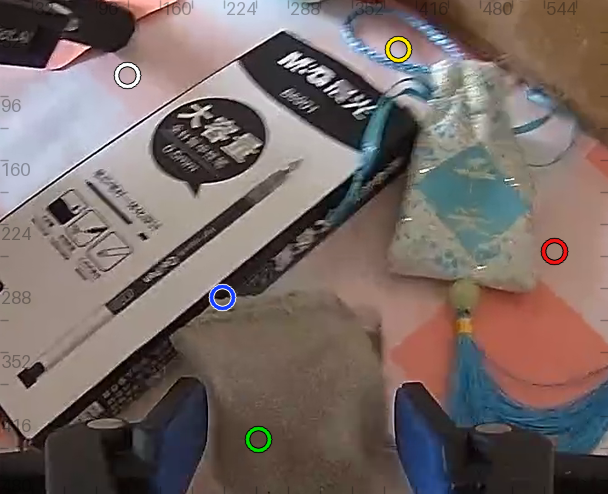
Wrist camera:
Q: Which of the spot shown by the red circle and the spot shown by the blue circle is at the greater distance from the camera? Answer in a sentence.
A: Of the spot shown by the red circle and the spot shown by the blue circle, the one farther from the camera is the spot shown by the red circle.
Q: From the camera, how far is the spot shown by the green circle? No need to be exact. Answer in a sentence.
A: Relative to the camera, the spot shown by the green circle sits at a depth of 6 in.
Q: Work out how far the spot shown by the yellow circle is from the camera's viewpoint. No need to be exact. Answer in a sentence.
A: The distance between the lens and the spot shown by the yellow circle is 10 in.
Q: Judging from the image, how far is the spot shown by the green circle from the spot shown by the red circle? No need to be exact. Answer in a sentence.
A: A string stretched from the spot shown by the green circle to the spot shown by the red circle would measure 5 in.
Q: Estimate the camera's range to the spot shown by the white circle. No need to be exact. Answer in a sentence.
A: Relative to the camera, the spot shown by the white circle sits at a depth of 10 in.
